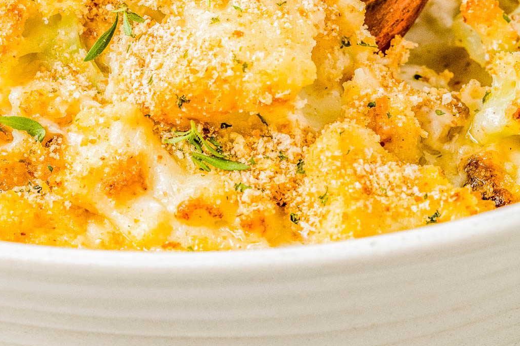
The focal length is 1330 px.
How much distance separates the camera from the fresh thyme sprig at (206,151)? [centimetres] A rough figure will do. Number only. 31
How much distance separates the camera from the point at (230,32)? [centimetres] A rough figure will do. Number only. 31
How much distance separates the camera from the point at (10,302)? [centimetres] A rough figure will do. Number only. 28
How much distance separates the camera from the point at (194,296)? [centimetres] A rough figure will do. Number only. 27
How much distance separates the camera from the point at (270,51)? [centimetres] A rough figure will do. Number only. 30
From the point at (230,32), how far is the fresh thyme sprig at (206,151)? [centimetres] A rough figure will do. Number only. 3
